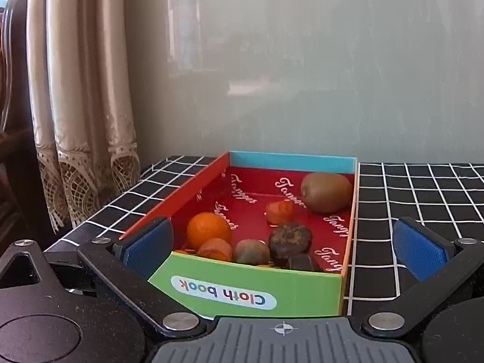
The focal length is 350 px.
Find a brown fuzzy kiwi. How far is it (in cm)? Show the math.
Pixel: (325, 190)
Endpoints: (300, 194), (352, 194)
Span in pixels = 352 - 300 = 52 px
True span ≈ 6.1 cm
Distance from the camera = focal length · true span / span in pixels = 350 · 6.1 / 52 = 41.1 cm
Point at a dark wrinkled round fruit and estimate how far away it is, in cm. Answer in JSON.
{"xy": [290, 237], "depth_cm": 30.6}
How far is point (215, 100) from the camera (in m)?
0.657
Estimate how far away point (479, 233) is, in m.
0.337
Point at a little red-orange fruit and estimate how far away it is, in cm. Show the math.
Pixel: (279, 210)
Endpoints: (265, 215), (293, 210)
Span in pixels = √((293 - 265)² + (215 - 210)²) = 28 px
True span ≈ 3.2 cm
Distance from the camera = focal length · true span / span in pixels = 350 · 3.2 / 28 = 40.0 cm
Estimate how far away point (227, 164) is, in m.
0.452
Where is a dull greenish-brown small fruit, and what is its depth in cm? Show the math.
Pixel: (252, 251)
Endpoints: (233, 252), (269, 252)
Span in pixels = 269 - 233 = 36 px
True span ≈ 3.0 cm
Distance from the camera = focal length · true span / span in pixels = 350 · 3.0 / 36 = 29.2 cm
